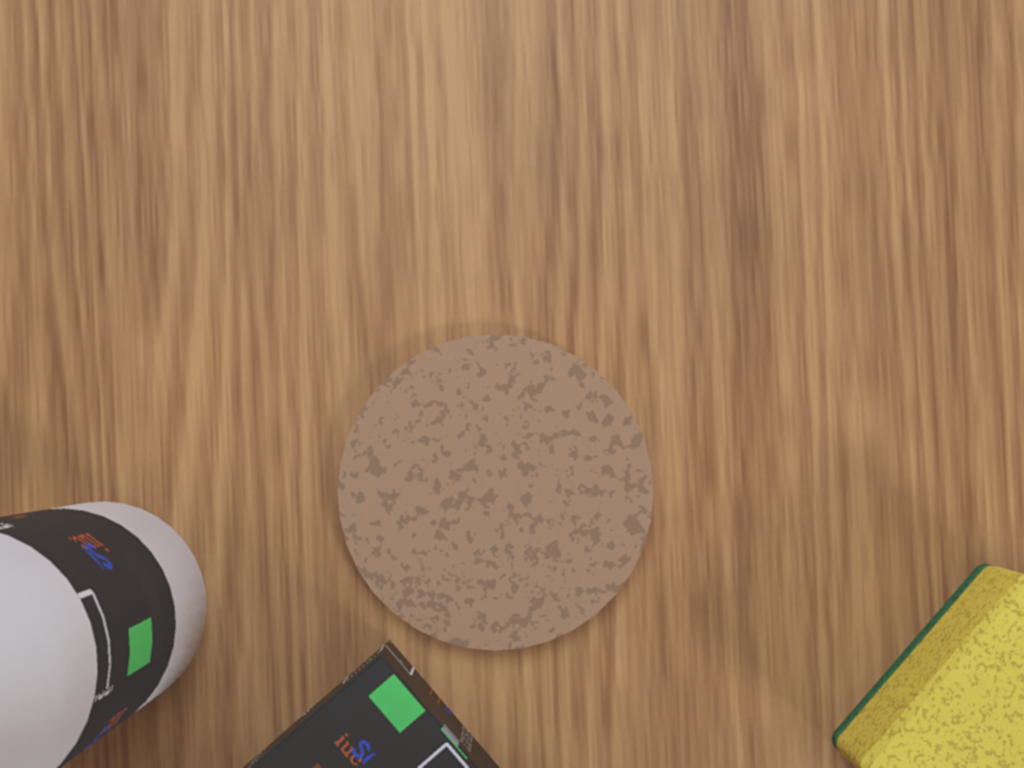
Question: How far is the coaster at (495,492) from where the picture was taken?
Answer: roughly 43.3 centimeters

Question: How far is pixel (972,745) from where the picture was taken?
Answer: roughly 39.6 centimeters

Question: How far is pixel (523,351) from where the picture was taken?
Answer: roughly 43.5 centimeters

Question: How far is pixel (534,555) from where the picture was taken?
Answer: roughly 43.3 centimeters

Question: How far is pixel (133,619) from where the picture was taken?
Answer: roughly 35.5 centimeters

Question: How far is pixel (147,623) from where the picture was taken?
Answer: roughly 36.6 centimeters

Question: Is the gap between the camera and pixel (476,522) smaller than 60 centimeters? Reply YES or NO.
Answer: YES

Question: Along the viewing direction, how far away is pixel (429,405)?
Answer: roughly 43.4 centimeters

